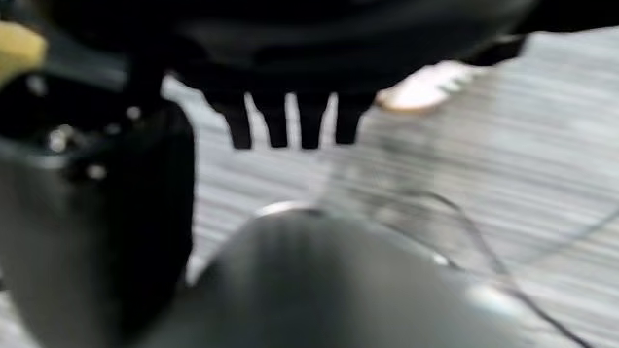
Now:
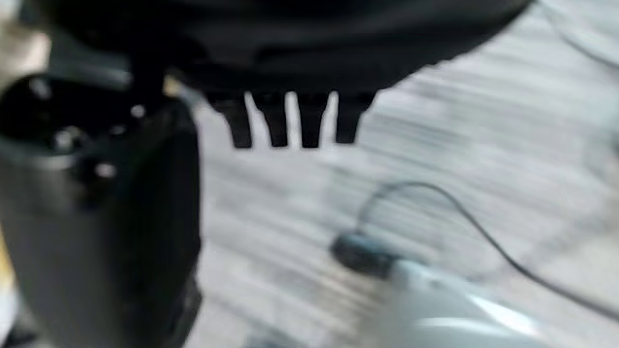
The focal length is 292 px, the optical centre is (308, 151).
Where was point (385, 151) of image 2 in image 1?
hidden
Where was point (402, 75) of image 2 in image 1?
on the gripper
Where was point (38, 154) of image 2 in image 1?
on the gripper
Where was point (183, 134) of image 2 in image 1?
on the gripper
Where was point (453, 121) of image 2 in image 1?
hidden
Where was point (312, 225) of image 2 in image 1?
hidden
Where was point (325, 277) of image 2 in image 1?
hidden
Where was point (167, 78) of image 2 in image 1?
on the gripper
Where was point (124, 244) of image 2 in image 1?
on the gripper
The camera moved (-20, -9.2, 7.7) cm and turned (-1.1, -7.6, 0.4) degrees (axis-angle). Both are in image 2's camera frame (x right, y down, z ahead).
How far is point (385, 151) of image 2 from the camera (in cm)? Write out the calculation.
Same point in image 1: hidden, so can't triangulate
Depth: about 57.4 cm
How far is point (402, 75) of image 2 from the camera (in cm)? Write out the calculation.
Same point in image 1: it moves with the camera, so can't triangulate
Depth: about 7.1 cm
